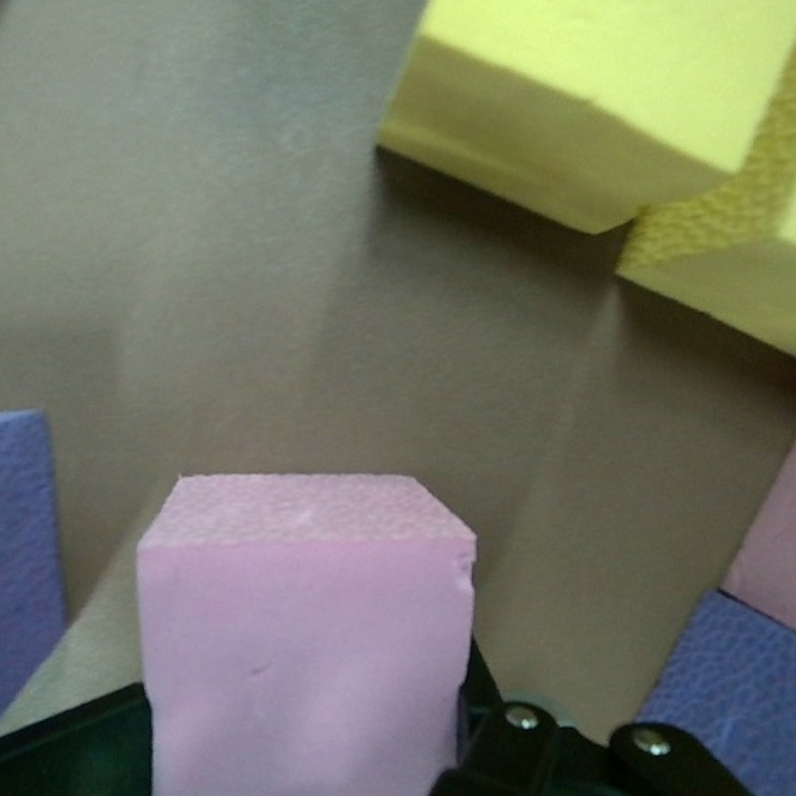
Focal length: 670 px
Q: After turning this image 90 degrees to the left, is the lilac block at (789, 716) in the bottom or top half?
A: top
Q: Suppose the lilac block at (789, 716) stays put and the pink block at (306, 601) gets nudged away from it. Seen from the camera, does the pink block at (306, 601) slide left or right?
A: left
